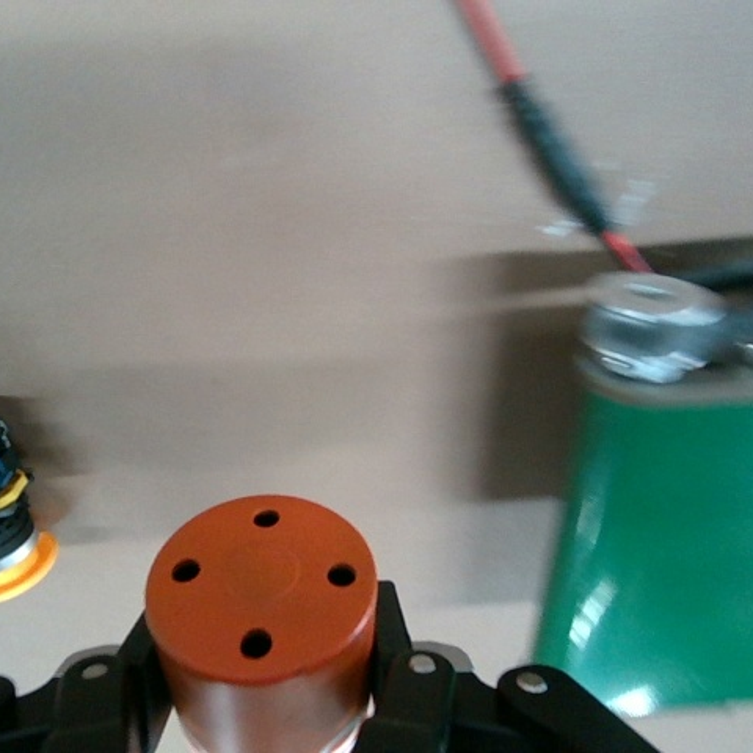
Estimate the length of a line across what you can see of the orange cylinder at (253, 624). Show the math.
Physical span: about 4.3 cm
Edge pixels: (148, 624), (374, 624)
Span in the image = 374 - 148 = 226 px
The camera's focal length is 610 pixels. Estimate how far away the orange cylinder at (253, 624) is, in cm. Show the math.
Depth = focal length * physical span / span in the image = 610 * 4.3 / 226 = 11.6 cm
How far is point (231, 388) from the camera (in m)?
0.23
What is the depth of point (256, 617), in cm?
11.4
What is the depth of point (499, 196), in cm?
19.9
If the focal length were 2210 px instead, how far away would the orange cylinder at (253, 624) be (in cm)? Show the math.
Depth = focal length * physical span / span in the image = 2210 * 4.3 / 226 = 42.0 cm
